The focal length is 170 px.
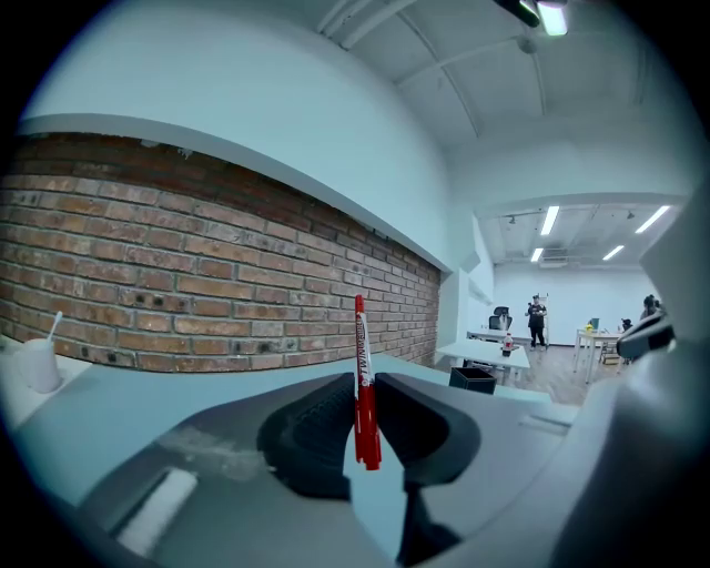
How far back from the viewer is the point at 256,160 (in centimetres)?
38.3

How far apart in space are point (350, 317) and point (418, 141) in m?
1.500

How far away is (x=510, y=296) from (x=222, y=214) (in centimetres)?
650.6

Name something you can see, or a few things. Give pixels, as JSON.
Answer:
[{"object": "red marker", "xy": [362, 377]}]

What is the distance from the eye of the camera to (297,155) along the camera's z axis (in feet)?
1.443

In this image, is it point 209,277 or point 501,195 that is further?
point 501,195

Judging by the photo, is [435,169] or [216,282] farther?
[435,169]

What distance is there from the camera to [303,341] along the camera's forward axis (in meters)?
0.598

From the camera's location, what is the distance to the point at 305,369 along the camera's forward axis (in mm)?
564

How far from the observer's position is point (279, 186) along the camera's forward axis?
1.726 feet

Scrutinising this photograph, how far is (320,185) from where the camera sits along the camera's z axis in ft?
1.703

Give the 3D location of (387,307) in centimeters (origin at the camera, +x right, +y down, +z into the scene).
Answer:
(16.8, 11.3, 95.2)

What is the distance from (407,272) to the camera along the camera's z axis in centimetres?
110.8

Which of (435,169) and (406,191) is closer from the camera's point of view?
(406,191)

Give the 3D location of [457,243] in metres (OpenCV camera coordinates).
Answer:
(0.931, -0.422, 1.416)

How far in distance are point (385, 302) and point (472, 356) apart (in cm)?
63.9

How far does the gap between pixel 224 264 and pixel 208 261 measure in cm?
5.0

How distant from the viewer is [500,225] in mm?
2970
